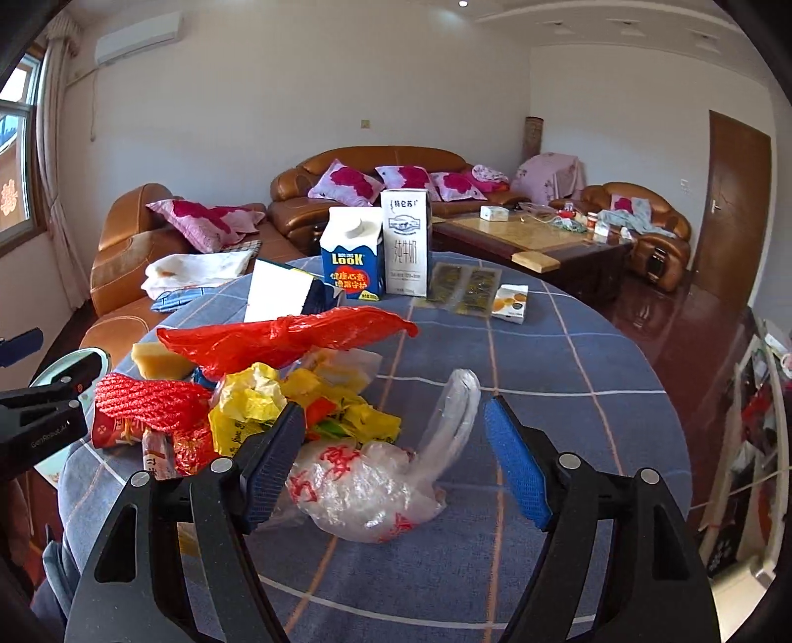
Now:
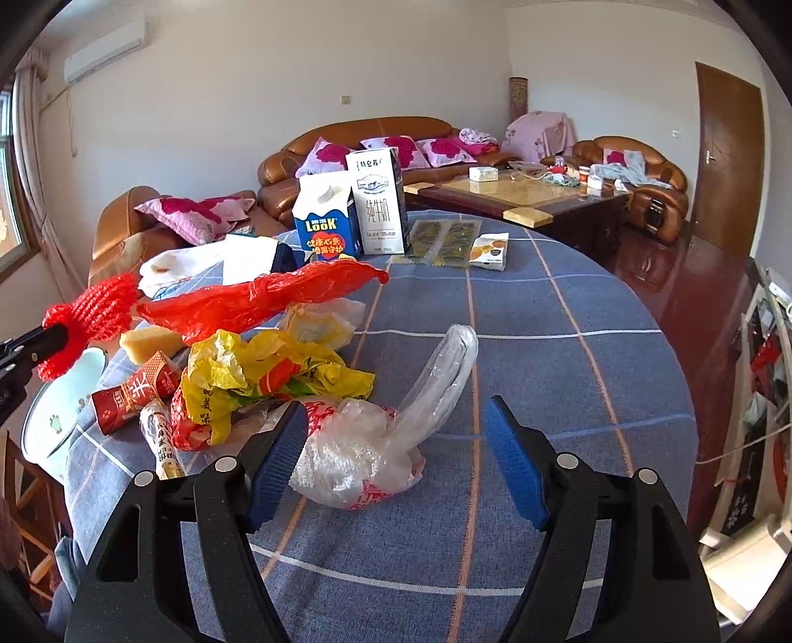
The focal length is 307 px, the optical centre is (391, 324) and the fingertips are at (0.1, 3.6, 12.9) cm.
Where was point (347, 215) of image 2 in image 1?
[376, 253]
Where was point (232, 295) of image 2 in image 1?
[253, 331]
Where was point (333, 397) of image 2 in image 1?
[363, 439]
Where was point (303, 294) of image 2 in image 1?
[325, 338]
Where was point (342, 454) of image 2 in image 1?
[374, 493]
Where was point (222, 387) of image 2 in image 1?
[260, 418]
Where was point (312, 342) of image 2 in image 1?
[338, 385]
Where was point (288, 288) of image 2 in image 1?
[309, 330]
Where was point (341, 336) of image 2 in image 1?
[360, 383]
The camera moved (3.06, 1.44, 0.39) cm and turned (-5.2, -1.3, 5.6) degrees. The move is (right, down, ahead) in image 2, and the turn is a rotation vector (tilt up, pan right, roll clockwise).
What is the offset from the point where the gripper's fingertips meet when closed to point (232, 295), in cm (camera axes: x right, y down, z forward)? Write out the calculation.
Same point in image 1: (253, 331)
Lens distortion: too large to triangulate
Depth by eye ≈ 16.7 cm
Right of the camera ≈ -9.7 cm
Down from the camera ≈ -1.8 cm
From the fingertips = (right, down, depth) − fingertips = (-9.7, -1.8, 16.7) − (0.1, 3.6, 12.9) = (-9.8, -5.4, 3.8) cm
Would closing now pinch that exact spot? no
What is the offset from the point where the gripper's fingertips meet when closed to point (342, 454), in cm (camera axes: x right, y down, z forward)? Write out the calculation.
Same point in image 1: (374, 493)
Lens distortion: too large to triangulate
Depth by eye ≈ 12.2 cm
Right of the camera ≈ -2.1 cm
Down from the camera ≈ 5.6 cm
From the fingertips = (right, down, depth) − fingertips = (-2.1, 5.6, 12.2) − (0.1, 3.6, 12.9) = (-2.2, 2.0, -0.7) cm
Would closing now pinch that exact spot? maybe
